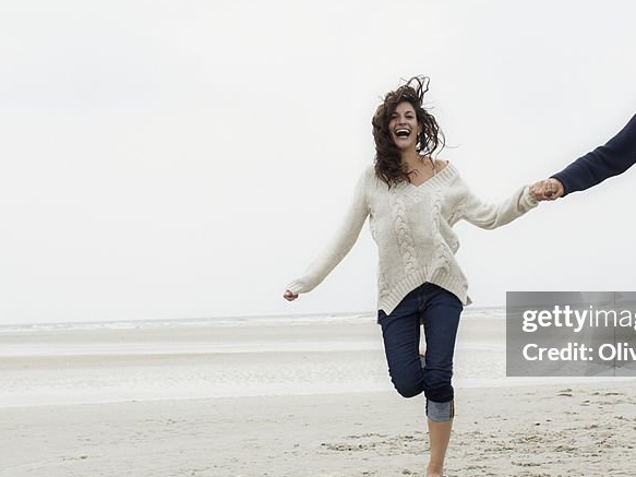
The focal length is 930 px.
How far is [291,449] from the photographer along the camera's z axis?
6.61 metres

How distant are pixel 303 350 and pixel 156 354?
306 cm

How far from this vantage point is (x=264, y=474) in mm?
5619

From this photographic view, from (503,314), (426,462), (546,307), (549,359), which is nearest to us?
(426,462)

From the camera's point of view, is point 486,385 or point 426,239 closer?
point 426,239

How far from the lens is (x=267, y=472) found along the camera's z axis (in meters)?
5.69

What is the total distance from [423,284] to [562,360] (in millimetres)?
11453

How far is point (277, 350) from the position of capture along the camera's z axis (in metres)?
20.2

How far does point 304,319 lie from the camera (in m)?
41.6

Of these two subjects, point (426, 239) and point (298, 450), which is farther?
point (298, 450)

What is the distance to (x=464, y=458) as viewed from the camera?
19.1 ft

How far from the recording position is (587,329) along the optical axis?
63.8ft

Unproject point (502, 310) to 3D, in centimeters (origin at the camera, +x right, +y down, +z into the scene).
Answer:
(855, 335, 4296)

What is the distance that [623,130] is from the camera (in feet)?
17.2

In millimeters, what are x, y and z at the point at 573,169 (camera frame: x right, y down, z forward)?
(1474, -396, 5295)

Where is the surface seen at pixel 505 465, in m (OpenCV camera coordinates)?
(1.12, 1.35, 5.53)

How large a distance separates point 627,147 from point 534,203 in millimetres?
705

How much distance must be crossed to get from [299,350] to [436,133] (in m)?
15.2

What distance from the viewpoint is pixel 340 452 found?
6325 mm

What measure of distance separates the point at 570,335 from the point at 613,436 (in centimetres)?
1476

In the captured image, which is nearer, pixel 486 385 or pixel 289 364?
pixel 486 385

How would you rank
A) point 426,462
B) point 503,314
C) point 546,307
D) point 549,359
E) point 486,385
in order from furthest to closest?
point 503,314, point 549,359, point 486,385, point 546,307, point 426,462

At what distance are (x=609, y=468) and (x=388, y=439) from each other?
199 cm
